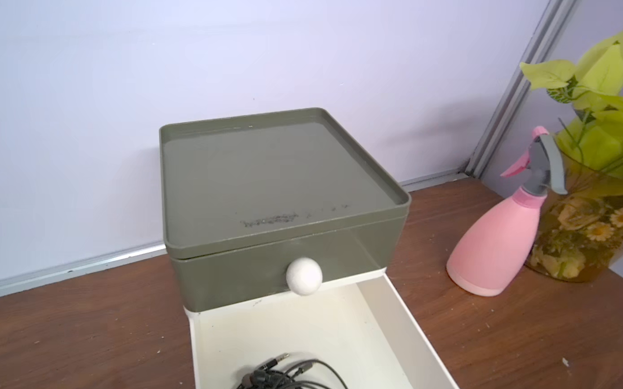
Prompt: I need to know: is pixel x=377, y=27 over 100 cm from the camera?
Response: No

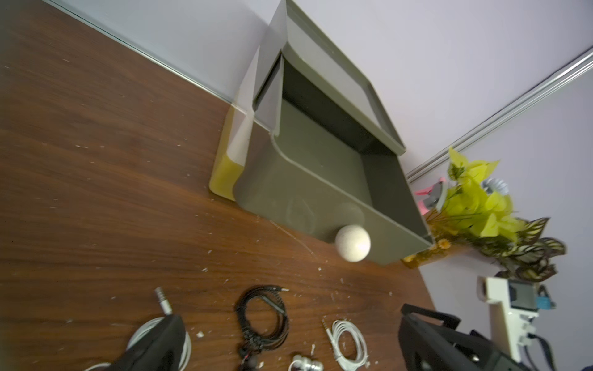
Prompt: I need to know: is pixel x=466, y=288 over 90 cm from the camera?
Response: No

